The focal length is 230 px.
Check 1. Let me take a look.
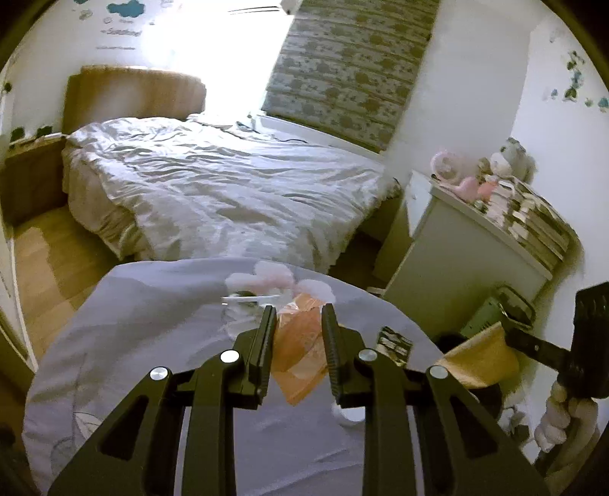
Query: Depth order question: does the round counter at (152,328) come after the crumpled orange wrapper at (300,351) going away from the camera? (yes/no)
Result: Yes
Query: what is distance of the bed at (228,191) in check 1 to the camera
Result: I'd estimate 72 cm.
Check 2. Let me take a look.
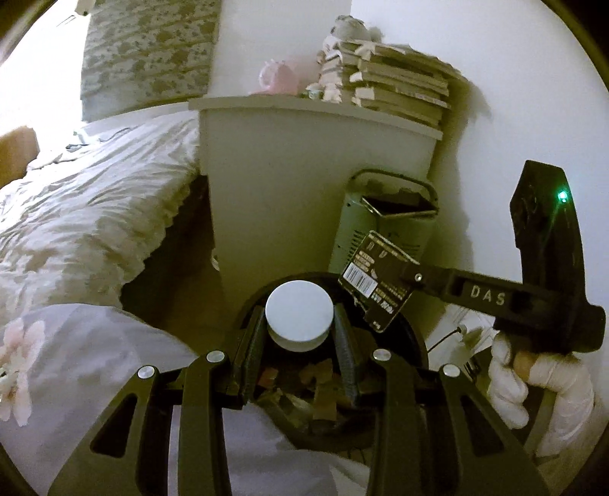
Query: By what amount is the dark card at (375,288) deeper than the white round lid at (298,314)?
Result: The dark card at (375,288) is 7 cm farther back.
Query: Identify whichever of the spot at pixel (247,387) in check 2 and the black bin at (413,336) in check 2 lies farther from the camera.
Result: The black bin at (413,336) in check 2 is the farther one.
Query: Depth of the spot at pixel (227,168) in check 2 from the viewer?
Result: Somewhere near 48 cm.
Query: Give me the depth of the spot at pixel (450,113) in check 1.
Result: About 126 cm.
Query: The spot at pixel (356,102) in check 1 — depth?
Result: About 156 cm from the camera.
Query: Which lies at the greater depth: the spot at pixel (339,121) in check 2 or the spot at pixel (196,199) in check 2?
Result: The spot at pixel (196,199) in check 2, by depth.
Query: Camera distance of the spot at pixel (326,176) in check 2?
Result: Maybe 52 cm.
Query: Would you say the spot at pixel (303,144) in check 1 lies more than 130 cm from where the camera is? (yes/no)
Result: Yes
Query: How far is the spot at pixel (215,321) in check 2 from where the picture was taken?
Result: The depth is 81 cm.
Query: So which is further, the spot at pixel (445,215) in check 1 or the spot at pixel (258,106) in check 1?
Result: Probably the spot at pixel (258,106) in check 1.
